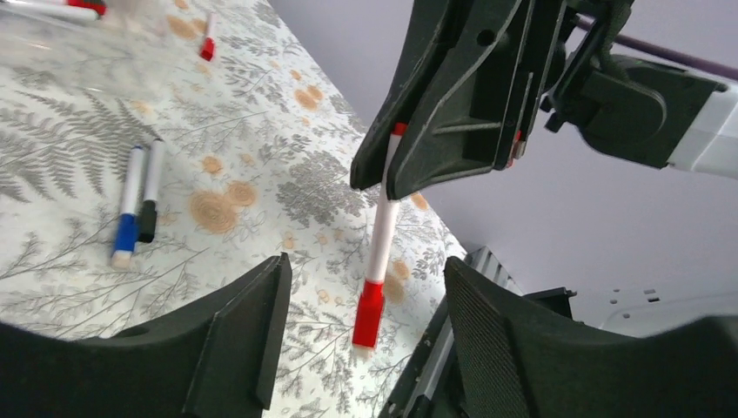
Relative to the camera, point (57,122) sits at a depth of 282 millimetres.
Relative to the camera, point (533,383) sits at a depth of 67 millimetres.
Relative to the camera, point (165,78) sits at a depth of 386 millimetres.
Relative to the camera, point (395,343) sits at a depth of 399 millimetres.
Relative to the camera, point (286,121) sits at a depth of 493 millimetres.
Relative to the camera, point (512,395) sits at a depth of 77 millimetres.
